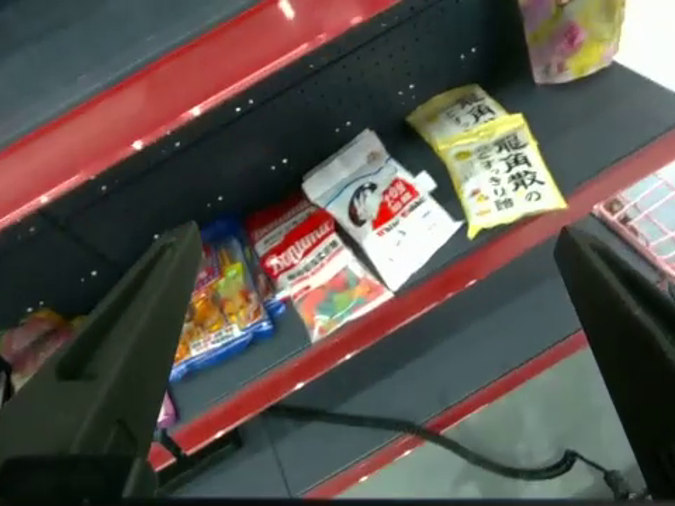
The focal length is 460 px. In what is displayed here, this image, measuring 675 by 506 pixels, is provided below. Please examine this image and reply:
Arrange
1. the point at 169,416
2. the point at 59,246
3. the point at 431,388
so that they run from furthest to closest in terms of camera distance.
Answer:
the point at 431,388, the point at 59,246, the point at 169,416

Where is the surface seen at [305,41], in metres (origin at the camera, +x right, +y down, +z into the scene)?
(-0.021, -0.142, 0.314)

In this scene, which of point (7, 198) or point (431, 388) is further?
point (431, 388)

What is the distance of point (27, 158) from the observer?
11.96 inches

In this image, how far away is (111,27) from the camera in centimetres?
35.4

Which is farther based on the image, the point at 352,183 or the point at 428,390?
the point at 428,390

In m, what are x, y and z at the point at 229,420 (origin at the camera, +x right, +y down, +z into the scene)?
(-0.148, 0.232, 0.638)

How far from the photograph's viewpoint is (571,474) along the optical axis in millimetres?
870

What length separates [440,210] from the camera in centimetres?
65.7

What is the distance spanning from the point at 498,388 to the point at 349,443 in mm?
320

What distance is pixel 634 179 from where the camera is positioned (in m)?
0.66

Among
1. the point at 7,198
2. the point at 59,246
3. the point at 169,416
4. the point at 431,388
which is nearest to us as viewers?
the point at 7,198

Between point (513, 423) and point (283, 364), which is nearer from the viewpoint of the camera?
point (283, 364)

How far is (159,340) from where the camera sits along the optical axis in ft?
0.32

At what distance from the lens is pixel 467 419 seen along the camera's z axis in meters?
0.97

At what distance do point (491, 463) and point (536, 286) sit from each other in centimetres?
37.6

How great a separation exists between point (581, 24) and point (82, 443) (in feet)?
2.73

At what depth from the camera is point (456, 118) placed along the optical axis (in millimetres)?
749

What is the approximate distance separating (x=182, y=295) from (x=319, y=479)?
0.92 metres

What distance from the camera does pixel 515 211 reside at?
616mm

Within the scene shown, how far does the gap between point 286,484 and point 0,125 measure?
83.5 cm

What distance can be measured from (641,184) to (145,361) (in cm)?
128.0

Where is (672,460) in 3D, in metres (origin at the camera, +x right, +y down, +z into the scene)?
(0.063, 0.039, 0.085)
